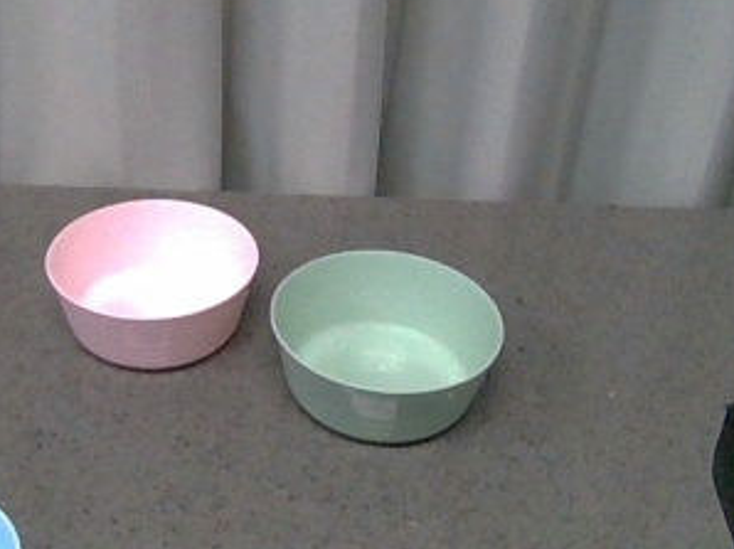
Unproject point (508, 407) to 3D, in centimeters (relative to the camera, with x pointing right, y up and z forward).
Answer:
(7.2, -6.9, 53.8)

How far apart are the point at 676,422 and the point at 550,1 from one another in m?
0.29

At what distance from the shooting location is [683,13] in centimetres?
69.0

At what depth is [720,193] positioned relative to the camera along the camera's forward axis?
77.1 cm

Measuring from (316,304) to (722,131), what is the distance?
0.34 metres

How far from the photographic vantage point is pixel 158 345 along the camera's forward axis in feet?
1.70

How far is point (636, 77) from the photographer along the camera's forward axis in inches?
28.70

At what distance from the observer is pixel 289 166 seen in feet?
2.35

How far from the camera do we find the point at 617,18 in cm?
71.0

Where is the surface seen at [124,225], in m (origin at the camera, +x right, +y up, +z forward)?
(-0.149, 0.030, 0.589)

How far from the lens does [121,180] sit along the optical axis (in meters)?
0.70

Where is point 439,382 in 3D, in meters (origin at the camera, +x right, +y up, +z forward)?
(0.037, -0.057, 0.543)

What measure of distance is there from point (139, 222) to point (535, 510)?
0.926 ft

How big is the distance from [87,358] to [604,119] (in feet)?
1.40

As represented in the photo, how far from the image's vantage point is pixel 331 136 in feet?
2.29

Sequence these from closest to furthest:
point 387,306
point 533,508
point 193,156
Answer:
point 533,508 < point 387,306 < point 193,156

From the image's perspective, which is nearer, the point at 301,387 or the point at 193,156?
the point at 301,387

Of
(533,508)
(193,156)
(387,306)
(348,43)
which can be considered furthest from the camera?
(193,156)

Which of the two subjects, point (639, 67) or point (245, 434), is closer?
point (245, 434)

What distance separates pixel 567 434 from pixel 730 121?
31.1 centimetres

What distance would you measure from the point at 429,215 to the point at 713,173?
211mm

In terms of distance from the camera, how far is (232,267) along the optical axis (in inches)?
22.75
